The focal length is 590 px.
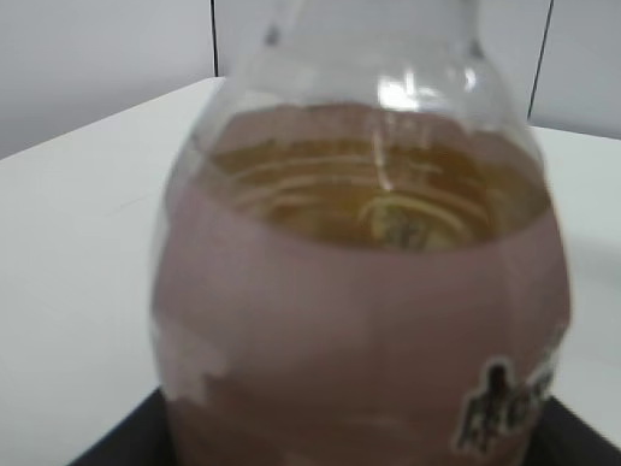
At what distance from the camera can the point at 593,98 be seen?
0.56 metres

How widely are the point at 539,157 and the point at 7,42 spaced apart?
480mm

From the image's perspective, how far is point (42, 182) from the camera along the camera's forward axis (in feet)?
1.51

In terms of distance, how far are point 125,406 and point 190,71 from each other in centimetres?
55.0

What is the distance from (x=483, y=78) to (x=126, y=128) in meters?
0.35

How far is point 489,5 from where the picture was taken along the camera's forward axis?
0.57 meters

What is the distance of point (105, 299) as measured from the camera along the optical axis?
0.33 meters

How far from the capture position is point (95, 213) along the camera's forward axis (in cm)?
42.0

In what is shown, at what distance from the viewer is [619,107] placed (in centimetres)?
55.7

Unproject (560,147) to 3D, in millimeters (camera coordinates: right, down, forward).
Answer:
(235, -80, 551)

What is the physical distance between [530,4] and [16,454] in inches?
21.22

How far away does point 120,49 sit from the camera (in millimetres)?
643

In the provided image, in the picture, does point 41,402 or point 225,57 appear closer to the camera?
point 41,402

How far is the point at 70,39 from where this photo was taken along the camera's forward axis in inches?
23.24

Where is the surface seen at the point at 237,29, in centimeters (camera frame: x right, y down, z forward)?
(-8.7, -24.5, 71.6)

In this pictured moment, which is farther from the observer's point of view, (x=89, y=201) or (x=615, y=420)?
(x=89, y=201)

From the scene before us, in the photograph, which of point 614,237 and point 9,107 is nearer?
point 614,237

